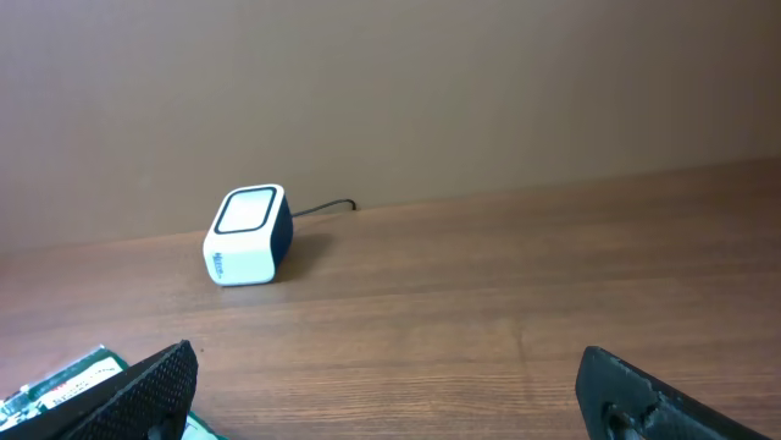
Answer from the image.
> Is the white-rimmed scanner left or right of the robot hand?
Left for the white-rimmed scanner.
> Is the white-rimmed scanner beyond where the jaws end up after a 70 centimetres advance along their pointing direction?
No.
